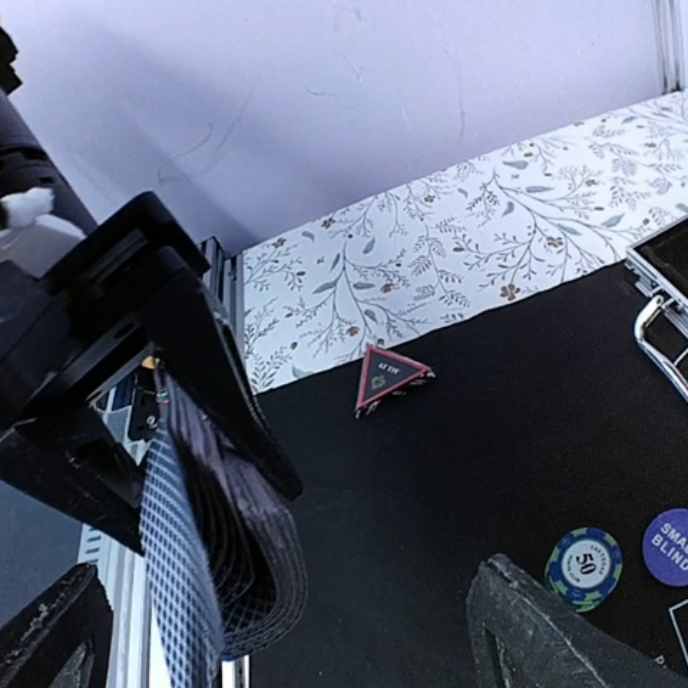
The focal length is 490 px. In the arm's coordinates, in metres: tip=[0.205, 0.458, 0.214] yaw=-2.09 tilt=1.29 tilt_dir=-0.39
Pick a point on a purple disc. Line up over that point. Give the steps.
Purple disc: pixel (680, 536)
Spot straight below the gripper: (434, 676)
Error right in the image ≈ 0.158 m
Error up in the image ≈ 0.035 m
Image right, in the arm's axes = (cos(yaw), sin(yaw)) = (cos(-2.09), sin(-2.09)) = (-0.496, -0.868)
Image up, in the arm's axes = (-sin(yaw), cos(yaw)) = (0.868, -0.496)
Move = error right × image right + error up × image up = 0.158 × (-0.496, -0.868) + 0.035 × (0.868, -0.496) = (-0.048, -0.155) m
New position = tip + move = (0.205, 0.458) + (-0.048, -0.155) = (0.157, 0.303) m
Length of the move = √((-0.048)² + (-0.155)²) = 0.162 m
Lined up before the move (within 0.02 m)? 0.162 ≥ 0.02, so no
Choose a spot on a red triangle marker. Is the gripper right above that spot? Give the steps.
Red triangle marker: pixel (387, 371)
Spot straight below the gripper: (434, 676)
Error right in the image ≈ 0.006 m, after correcting for the viewing angle (in raw pixels, the point is left of the landing spot)
Error up in the image ≈ 0.222 m
Image right, in the arm's axes = (cos(yaw), sin(yaw)) = (cos(-2.09), sin(-2.09)) = (-0.496, -0.868)
Image up, in the arm's axes = (-sin(yaw), cos(yaw)) = (0.868, -0.496)
Move = error right × image right + error up × image up = 0.006 × (-0.496, -0.868) + 0.222 × (0.868, -0.496) = (0.190, -0.115) m
New position = tip + move = (0.205, 0.458) + (0.190, -0.115) = (0.395, 0.343) m
Length of the move = √(0.190² + (-0.115)²) = 0.222 m
Lined up (within 0.02 m)? 0.222 ≥ 0.02, so no
